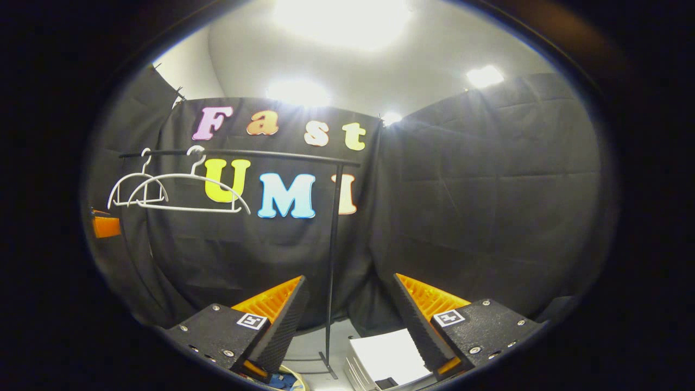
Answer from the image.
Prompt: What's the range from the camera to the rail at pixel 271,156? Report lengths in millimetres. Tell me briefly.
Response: The camera sees the rail at pixel 271,156 at a depth of 395 mm.

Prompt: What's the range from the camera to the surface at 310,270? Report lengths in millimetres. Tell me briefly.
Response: The camera sees the surface at 310,270 at a depth of 1017 mm.

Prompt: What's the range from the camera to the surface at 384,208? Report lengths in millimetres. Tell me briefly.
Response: The camera sees the surface at 384,208 at a depth of 1206 mm.

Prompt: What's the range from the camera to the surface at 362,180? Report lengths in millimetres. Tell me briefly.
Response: The camera sees the surface at 362,180 at a depth of 1253 mm.

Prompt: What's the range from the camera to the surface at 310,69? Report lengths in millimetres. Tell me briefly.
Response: The camera sees the surface at 310,69 at a depth of 1898 mm.

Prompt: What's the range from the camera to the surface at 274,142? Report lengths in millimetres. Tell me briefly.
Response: The camera sees the surface at 274,142 at a depth of 1054 mm.

